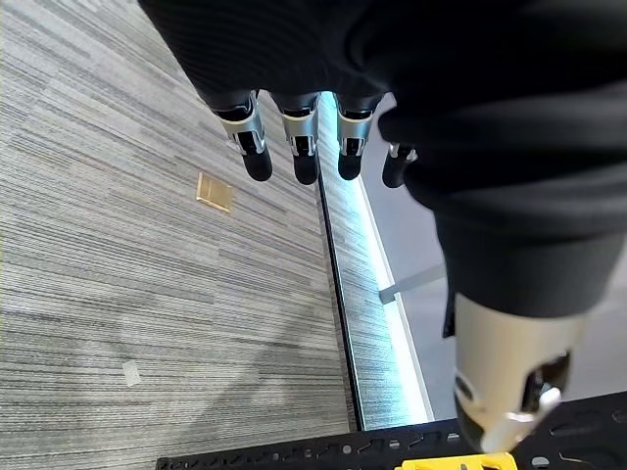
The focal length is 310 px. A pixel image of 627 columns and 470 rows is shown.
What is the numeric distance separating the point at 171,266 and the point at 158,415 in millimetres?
303

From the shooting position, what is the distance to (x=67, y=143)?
2.065 feet

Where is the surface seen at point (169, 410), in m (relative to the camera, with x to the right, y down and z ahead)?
(-0.293, 0.308, 0.599)

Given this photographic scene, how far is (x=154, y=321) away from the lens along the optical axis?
632 mm

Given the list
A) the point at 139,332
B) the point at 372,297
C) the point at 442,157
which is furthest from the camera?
the point at 372,297

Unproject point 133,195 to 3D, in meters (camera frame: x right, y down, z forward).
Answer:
(-0.423, -0.131, 0.696)

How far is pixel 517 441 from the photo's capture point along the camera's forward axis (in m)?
0.072

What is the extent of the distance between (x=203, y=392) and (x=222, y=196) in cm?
51.7

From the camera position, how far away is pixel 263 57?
2.88 inches

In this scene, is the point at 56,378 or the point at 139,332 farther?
the point at 139,332

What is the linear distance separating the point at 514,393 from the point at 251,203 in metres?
0.950

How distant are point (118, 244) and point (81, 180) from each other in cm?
14.7

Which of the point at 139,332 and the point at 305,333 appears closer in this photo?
the point at 139,332

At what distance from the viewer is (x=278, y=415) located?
2.512ft

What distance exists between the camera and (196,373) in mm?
658

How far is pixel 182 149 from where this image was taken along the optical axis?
0.842 meters

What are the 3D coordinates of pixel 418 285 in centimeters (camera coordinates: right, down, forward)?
(41.6, 13.7, 129.2)

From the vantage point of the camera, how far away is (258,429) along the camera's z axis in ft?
2.347

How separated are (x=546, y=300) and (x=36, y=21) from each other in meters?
1.054

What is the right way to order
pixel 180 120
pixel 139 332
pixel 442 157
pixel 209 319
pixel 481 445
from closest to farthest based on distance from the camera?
pixel 442 157, pixel 481 445, pixel 139 332, pixel 209 319, pixel 180 120

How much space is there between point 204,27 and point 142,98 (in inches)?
36.66

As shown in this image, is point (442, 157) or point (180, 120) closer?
point (442, 157)

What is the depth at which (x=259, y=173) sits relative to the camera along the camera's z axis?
0.603 ft
